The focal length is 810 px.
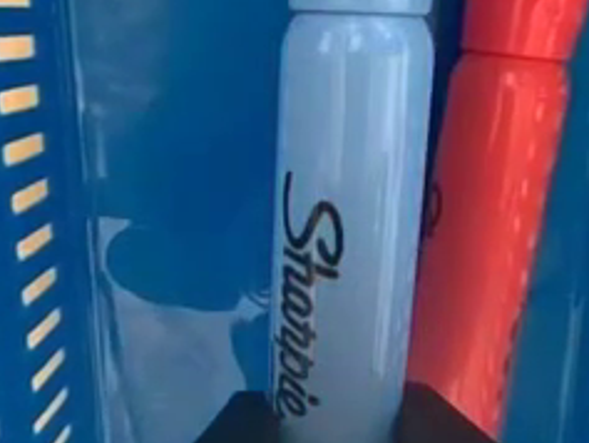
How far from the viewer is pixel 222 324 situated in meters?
0.139

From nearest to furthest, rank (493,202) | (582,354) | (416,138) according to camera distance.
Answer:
(416,138), (493,202), (582,354)

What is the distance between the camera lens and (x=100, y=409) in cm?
14.1

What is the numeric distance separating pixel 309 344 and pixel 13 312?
0.048 metres

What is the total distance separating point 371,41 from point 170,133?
0.180 feet

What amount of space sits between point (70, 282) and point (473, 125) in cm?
6.8

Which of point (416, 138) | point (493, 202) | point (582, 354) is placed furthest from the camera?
point (582, 354)

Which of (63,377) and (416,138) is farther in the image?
(63,377)

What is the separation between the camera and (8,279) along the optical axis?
0.110m

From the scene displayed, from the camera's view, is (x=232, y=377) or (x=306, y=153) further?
(x=232, y=377)

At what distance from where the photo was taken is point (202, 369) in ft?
0.461

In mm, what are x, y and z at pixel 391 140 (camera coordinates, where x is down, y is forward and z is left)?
(-8, 84, -10)

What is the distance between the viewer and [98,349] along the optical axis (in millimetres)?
138

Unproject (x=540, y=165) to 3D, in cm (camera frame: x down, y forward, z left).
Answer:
(-0.8, 11.9, -3.5)

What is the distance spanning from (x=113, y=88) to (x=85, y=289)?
0.034 metres

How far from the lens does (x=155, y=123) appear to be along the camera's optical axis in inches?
5.10

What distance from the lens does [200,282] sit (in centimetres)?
13.7

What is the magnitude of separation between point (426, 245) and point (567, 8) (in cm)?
3.8

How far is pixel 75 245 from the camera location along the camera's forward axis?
132 mm

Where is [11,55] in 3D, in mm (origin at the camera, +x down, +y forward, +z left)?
(-23, 110, 39)

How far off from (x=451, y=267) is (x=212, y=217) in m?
0.040

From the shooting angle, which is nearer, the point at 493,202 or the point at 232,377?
the point at 493,202

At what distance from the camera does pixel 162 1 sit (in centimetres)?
12.5
